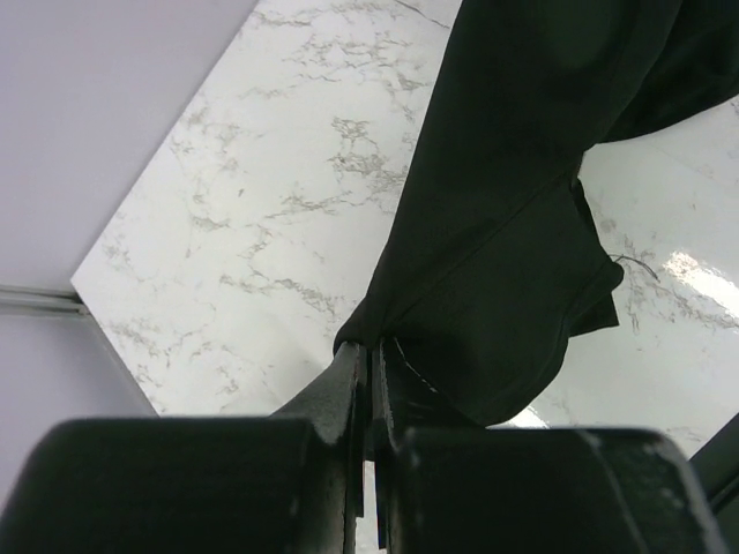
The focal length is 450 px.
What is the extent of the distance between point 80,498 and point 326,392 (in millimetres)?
62

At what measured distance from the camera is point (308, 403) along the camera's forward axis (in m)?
0.085

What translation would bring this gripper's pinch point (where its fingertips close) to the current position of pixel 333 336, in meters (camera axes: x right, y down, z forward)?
(-0.046, 0.045, 0.349)

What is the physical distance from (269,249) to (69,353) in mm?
354

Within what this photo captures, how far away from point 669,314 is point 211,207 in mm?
526

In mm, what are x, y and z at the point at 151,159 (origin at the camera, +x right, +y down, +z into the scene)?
(-325, -172, 651)

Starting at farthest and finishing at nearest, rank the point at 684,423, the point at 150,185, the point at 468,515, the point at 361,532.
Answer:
the point at 150,185 > the point at 684,423 > the point at 361,532 > the point at 468,515

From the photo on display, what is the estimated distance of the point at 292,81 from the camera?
0.568 m

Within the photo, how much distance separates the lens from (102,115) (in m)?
0.570

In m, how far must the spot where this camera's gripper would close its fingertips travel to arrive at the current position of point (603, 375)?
0.321

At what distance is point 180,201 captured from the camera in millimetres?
617

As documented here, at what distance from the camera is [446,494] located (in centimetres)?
3.1

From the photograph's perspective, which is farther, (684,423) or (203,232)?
(203,232)

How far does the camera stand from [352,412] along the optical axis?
0.275ft

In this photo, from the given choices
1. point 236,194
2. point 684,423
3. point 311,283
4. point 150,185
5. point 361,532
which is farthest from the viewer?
point 150,185

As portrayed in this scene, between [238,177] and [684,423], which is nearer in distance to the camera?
[684,423]

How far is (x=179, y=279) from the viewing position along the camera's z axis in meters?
0.600

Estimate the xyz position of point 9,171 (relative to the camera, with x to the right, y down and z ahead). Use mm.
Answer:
(-441, -129, 539)

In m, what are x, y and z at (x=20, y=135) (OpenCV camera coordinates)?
(-0.416, -0.167, 0.523)

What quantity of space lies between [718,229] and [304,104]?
0.451 m

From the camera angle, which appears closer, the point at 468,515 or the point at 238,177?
the point at 468,515

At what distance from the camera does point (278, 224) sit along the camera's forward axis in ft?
1.796

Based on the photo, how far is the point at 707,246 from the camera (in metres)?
0.374

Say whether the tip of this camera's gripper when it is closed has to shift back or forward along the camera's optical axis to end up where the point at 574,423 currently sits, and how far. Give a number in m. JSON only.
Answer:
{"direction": "forward", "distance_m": 0.247}

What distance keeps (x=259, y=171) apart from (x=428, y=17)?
0.880 feet

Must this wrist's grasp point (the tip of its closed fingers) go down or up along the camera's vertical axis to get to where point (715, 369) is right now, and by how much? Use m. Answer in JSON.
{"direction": "down", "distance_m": 0.055}

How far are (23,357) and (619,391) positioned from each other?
69.9 cm
